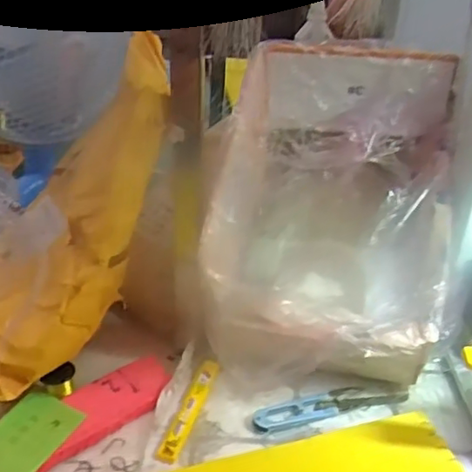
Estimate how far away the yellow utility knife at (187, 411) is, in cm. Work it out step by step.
Edges: (213, 359), (163, 462)
Actual span parallel to the image plane ≈ 8.8 cm
Apparent span = √((213 − 163)² + (462 − 359)²) = 114 px
Focal length ≈ 620 px
Distance from the camera = focal length × actual span / apparent span = 620 × 8.8 / 114 = 47.9 cm
